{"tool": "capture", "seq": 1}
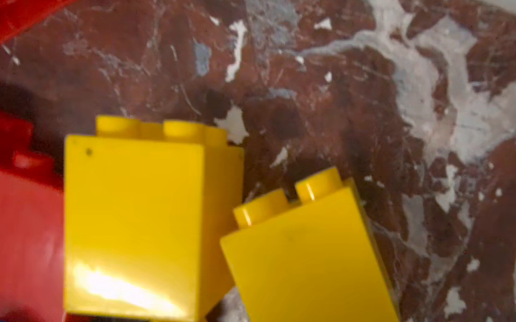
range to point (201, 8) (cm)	12.9
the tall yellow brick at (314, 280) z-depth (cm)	9.1
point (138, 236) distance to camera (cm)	10.1
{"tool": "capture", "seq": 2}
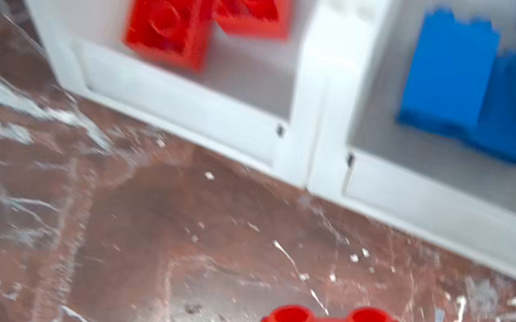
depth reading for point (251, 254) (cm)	21.0
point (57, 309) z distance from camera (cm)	23.3
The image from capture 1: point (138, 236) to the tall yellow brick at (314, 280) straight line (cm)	4.1
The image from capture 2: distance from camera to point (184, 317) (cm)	21.5
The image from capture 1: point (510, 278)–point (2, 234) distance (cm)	14.3
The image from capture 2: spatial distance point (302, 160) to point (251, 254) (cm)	6.9
